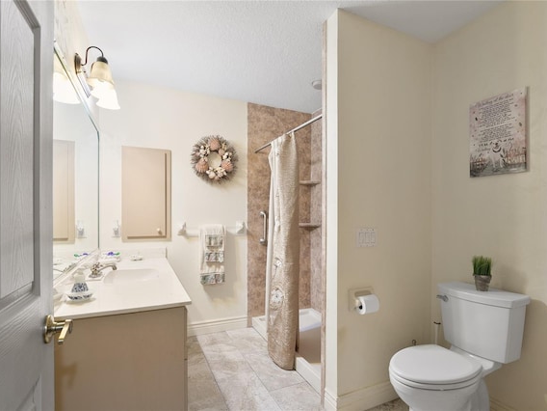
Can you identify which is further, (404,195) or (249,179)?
(249,179)

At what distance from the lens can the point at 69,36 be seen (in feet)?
5.10

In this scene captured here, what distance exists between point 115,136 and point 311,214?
6.92ft

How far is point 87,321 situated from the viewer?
124 centimetres

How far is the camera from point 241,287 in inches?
120

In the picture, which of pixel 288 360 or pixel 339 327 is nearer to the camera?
pixel 339 327

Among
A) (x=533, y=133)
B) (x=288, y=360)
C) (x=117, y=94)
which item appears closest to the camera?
(x=533, y=133)

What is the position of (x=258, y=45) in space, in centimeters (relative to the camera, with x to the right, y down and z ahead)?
(-10, -113, 210)

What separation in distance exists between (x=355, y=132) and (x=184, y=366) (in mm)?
1577

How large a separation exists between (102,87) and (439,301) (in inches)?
102

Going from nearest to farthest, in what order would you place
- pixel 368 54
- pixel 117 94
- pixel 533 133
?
pixel 533 133 < pixel 368 54 < pixel 117 94

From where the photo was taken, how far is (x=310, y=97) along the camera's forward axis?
9.73 feet

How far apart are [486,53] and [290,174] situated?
1487mm

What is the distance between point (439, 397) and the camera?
1.34 m

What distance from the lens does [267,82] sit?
264cm

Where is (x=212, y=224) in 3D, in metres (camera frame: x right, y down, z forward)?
(-0.60, 0.19, 2.94)

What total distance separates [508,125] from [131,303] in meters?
2.20

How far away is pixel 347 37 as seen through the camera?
1.77 meters

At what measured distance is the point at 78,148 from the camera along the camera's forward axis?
168 cm

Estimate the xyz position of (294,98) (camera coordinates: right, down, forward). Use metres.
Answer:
(0.22, -1.08, 2.99)

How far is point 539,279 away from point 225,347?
2.30m

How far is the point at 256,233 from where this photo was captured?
3.13 metres

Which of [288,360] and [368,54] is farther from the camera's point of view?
[288,360]
